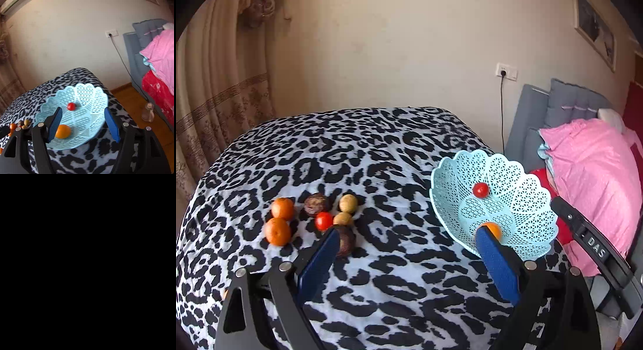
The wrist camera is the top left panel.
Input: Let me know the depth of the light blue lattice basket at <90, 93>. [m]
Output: 0.257 m.
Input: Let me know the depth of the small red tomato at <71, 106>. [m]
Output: 0.251 m.
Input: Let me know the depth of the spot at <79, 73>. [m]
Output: 0.502 m.
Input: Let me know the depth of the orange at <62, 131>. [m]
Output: 0.170 m.
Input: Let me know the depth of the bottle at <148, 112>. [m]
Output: 0.653 m.
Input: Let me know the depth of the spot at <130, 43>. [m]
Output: 0.872 m.
